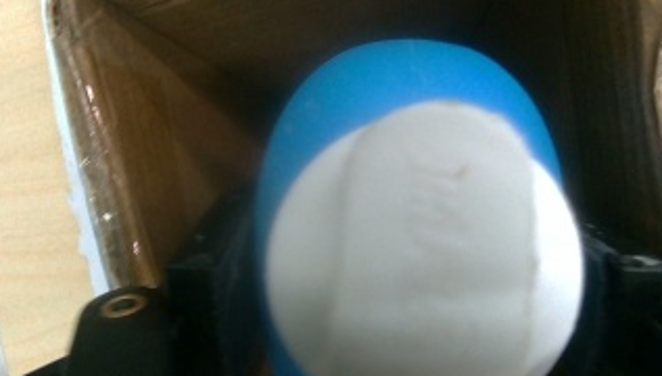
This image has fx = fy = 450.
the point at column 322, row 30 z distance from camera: 11.2 centimetres
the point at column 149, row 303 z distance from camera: 6.9 centimetres
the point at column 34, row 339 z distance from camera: 29.0 centimetres
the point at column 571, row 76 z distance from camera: 8.4 centimetres
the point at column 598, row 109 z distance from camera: 8.6 centimetres
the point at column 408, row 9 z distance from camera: 10.9 centimetres
